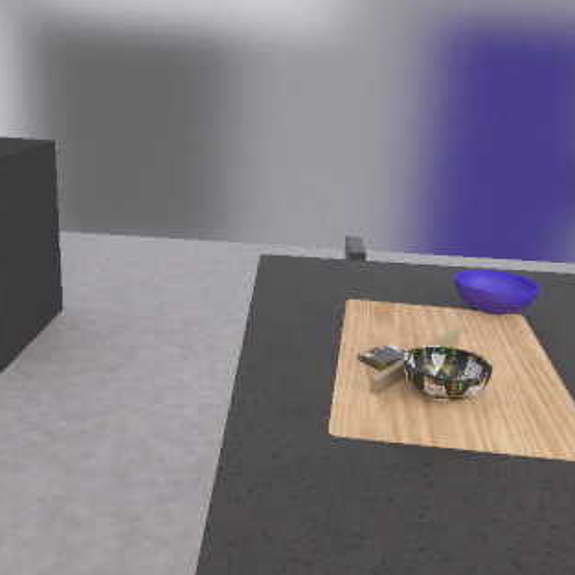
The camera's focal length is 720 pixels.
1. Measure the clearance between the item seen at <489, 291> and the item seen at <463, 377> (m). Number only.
0.261
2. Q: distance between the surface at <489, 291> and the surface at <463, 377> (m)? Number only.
0.287
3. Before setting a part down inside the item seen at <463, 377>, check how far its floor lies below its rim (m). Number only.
0.036
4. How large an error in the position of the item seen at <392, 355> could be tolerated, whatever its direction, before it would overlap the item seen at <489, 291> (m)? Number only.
0.231
